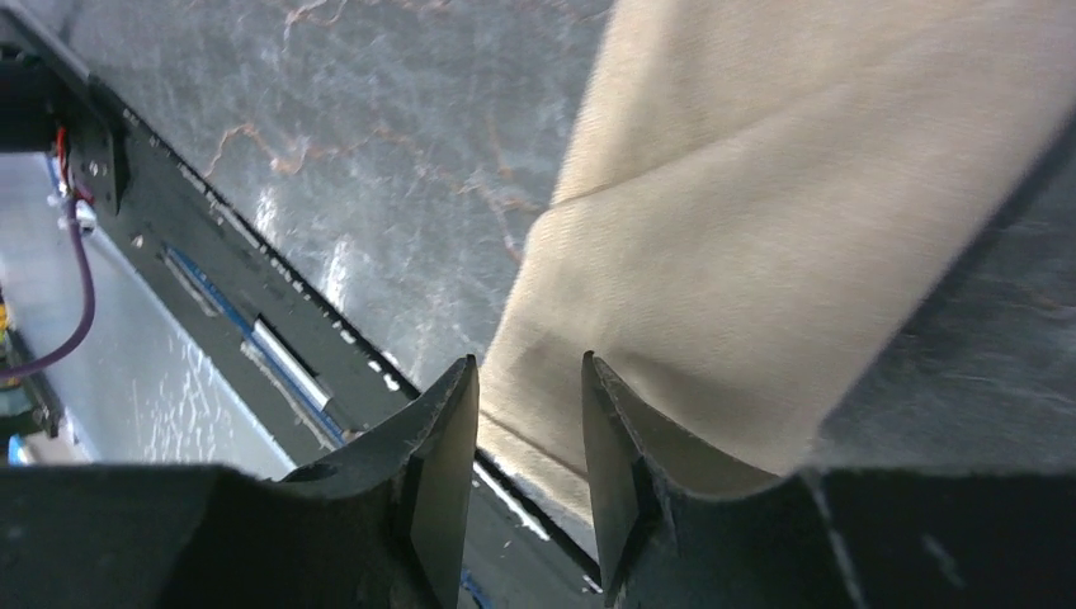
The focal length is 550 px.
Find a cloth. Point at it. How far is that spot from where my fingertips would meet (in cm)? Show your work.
Where the fingertips would meet: at (529, 368), depth ≈ 15.0 cm
Cloth: at (812, 133), depth ≈ 10.2 cm
Ahead = object depth - fingertip depth = 10.2 - 15.0 = -4.8 cm
Right of the fingertips ≈ 5.4 cm
Down from the fingertips ≈ -4.9 cm
Distance = √(ahead² + right² + down²) = √((-4.8)² + 5.4² + (-4.9)²) = 8.7 cm
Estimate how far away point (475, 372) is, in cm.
13.6
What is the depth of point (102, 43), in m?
0.335
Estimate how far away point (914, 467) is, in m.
0.129
